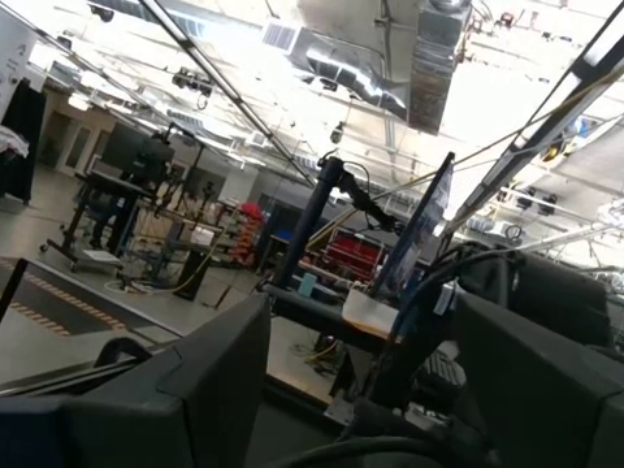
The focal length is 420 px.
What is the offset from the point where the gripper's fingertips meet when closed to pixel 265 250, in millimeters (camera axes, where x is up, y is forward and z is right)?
(-166, 4725, -536)

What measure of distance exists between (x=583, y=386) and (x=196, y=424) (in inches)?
2.24

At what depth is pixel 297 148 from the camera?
513.6 centimetres

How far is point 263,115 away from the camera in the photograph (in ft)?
16.76

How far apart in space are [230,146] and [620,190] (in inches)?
163.69

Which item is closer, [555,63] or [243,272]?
[555,63]

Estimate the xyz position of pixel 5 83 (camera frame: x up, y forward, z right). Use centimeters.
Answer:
(142.7, 407.3, -290.9)

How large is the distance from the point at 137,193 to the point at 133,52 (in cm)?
203.1

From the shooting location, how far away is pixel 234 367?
3.01 inches

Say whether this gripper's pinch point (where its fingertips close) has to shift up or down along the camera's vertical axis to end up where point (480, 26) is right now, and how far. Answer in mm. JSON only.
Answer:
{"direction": "up", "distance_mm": 1431}

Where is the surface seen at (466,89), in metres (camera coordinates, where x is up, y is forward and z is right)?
(1.199, 3.437, 1.276)

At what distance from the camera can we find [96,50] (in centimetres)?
490.6

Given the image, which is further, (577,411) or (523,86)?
(523,86)

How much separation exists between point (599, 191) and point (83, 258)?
4.89 metres

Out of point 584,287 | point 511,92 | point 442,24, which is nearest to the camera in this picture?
point 584,287

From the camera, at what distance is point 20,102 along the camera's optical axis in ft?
13.82

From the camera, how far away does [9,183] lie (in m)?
4.35

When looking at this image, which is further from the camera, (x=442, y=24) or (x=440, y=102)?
(x=440, y=102)

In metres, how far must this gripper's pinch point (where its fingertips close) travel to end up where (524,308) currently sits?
0.19

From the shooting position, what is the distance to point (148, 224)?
4117 mm

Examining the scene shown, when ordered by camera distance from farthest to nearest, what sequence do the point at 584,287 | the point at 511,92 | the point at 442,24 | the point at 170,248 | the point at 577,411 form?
the point at 170,248, the point at 511,92, the point at 442,24, the point at 584,287, the point at 577,411

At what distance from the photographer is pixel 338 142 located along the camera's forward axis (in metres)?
4.89

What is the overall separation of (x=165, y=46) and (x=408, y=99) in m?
2.94

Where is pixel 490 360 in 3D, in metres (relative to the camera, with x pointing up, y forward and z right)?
(-0.026, 0.085, 0.037)

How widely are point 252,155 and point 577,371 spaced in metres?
5.23

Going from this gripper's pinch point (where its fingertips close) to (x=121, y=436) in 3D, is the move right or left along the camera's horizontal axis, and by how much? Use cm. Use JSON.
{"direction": "left", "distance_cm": 3.3}

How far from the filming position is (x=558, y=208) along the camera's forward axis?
4.42m
